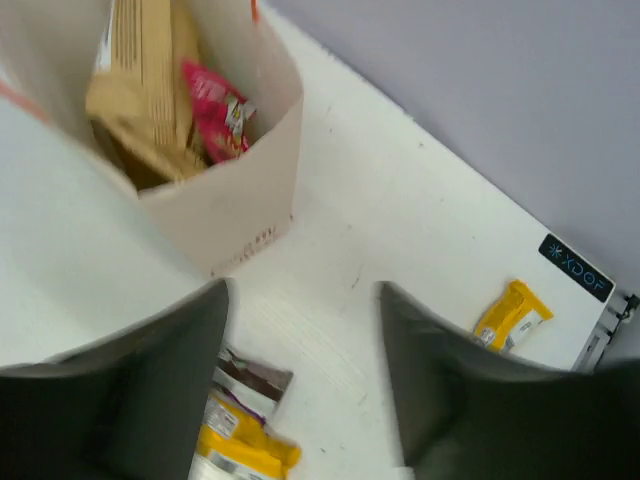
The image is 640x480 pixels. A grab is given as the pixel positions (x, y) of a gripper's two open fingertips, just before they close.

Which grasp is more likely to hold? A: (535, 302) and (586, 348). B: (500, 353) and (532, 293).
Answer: B

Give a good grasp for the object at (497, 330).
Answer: [[503, 350], [507, 277]]

